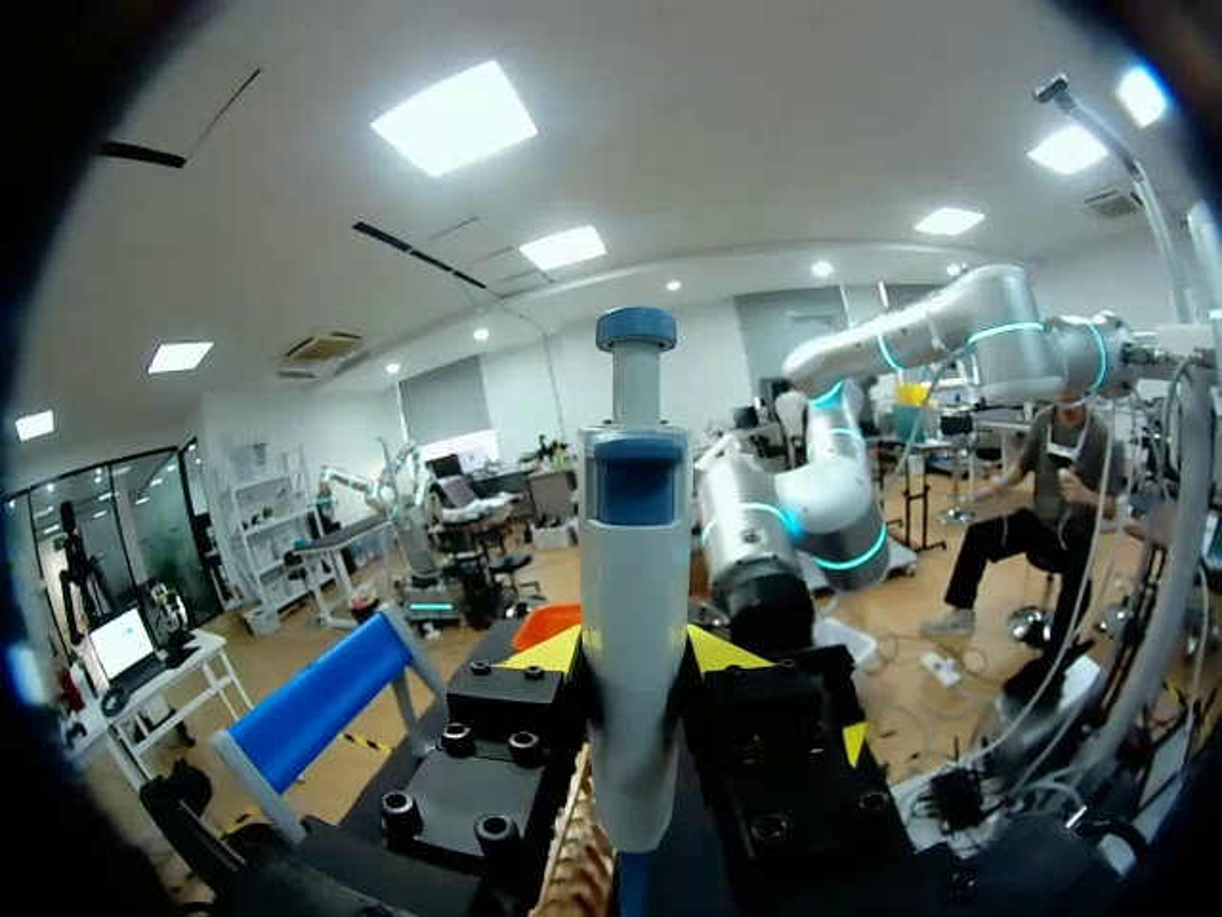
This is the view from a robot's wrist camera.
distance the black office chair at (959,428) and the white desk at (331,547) 505.3 cm
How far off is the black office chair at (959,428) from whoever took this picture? 249.4 cm
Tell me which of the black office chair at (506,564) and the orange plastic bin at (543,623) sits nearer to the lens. The orange plastic bin
